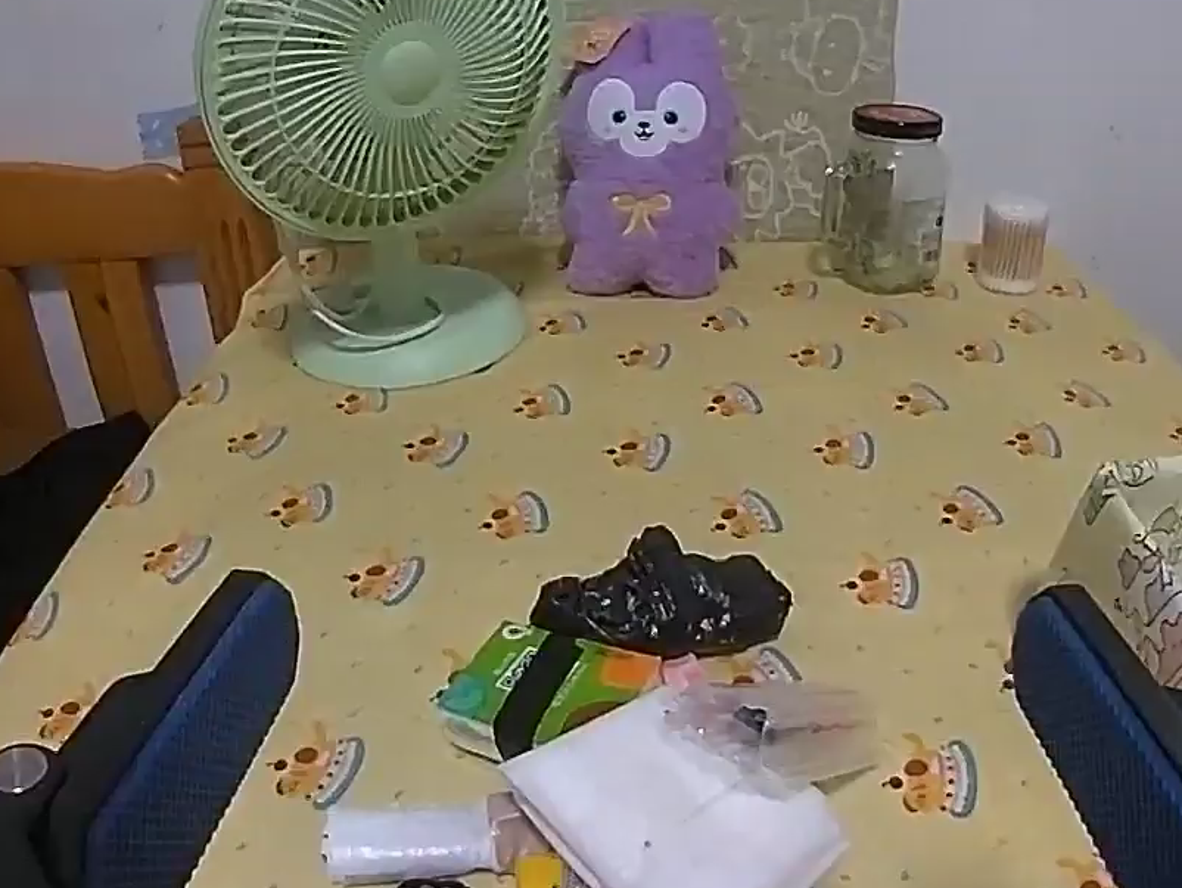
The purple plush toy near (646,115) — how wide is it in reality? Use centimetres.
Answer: Just about 12.4 centimetres.
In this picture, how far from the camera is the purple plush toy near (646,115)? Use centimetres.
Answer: It's about 67.2 centimetres away.
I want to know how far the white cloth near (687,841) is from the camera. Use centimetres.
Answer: The white cloth near (687,841) sits about 22.9 centimetres away.
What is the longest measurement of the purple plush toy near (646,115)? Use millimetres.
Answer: Estimated 221 millimetres.
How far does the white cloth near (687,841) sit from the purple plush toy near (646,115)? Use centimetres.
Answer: Somewhere around 53.7 centimetres.
